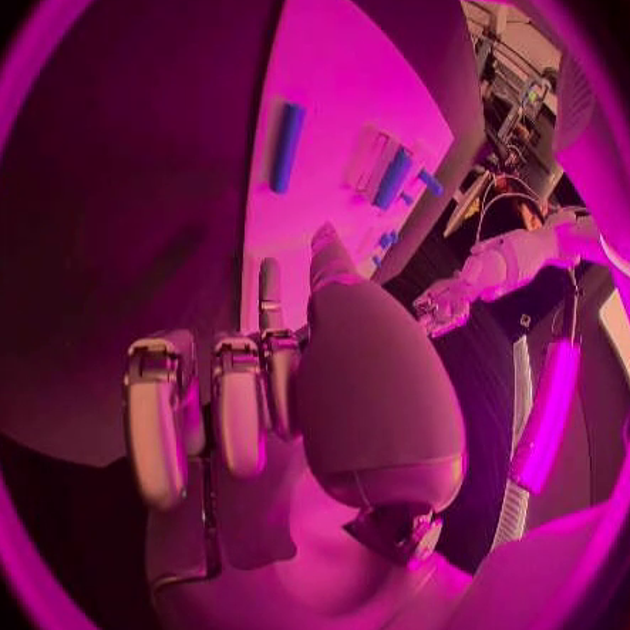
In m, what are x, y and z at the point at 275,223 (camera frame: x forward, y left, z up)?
(0.160, 0.035, 0.065)

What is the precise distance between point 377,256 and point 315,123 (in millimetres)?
301

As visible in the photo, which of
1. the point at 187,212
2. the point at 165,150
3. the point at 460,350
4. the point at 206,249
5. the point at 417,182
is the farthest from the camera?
the point at 460,350

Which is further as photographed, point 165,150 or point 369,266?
point 369,266

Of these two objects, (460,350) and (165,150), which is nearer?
(165,150)

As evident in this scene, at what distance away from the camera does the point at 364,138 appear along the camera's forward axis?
149 millimetres

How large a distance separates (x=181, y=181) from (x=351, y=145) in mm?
143

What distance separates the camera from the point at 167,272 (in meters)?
0.119

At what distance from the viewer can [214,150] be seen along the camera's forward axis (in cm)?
8.8

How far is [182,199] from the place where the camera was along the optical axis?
0.311ft

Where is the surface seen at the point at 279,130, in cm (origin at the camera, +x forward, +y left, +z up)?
(10.2, 2.3, 9.8)

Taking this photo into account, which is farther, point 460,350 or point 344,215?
point 460,350

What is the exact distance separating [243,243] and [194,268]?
45 mm

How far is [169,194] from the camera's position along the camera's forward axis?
0.284 feet

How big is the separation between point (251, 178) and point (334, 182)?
0.294ft

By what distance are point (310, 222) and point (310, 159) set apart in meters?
0.060

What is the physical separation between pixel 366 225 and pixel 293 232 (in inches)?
5.57

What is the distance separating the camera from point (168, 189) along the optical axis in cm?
8.4

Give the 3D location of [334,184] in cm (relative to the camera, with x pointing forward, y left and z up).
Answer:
(17.2, -2.0, 10.4)

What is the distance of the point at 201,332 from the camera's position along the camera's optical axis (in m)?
0.192

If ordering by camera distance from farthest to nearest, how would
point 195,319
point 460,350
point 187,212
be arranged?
point 460,350 → point 195,319 → point 187,212

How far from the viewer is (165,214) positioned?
9.2cm

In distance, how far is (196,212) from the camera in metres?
0.108
